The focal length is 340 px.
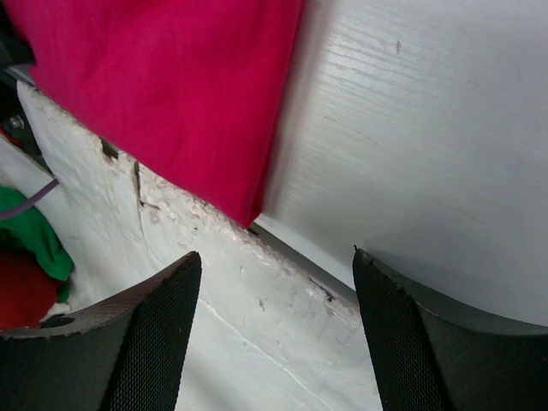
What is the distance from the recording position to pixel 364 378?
0.582 ft

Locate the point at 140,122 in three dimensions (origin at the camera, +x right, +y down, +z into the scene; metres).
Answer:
(-0.071, -0.045, 0.170)

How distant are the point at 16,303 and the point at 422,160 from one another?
1.791ft

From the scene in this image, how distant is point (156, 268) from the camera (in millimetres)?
289

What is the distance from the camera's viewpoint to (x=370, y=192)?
13.6 centimetres

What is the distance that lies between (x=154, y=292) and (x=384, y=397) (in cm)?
8.0

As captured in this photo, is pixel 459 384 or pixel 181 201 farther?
pixel 181 201

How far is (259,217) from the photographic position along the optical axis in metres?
0.18

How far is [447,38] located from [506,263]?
0.08 meters

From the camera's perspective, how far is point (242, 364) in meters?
0.26

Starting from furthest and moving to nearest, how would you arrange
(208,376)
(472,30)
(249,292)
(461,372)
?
(208,376), (249,292), (472,30), (461,372)

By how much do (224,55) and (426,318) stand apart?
113 mm

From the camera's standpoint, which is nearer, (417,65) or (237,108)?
(417,65)

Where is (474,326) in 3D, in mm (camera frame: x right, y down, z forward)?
(38, 23, 65)

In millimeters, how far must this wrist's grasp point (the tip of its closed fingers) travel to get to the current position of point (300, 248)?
29

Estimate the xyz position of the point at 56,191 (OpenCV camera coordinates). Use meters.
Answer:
(-0.261, -0.023, 0.387)

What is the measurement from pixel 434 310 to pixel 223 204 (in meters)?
0.12

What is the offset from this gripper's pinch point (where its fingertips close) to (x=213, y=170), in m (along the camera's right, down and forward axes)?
(-0.031, -0.037, 0.014)

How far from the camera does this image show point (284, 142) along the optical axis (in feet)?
0.50

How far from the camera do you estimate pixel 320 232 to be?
0.16 meters

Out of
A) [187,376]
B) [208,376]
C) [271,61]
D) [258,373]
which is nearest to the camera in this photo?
[271,61]

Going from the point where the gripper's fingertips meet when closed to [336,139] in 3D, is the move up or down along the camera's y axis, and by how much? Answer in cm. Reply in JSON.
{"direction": "up", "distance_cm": 4.6}

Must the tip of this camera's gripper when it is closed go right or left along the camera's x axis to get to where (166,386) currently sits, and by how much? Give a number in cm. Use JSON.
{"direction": "left", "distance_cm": 3.4}

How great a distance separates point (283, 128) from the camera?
150mm

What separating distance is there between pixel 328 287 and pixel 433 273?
2.16 inches

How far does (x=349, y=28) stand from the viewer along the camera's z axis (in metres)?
0.11

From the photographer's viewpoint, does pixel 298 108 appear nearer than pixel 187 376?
Yes
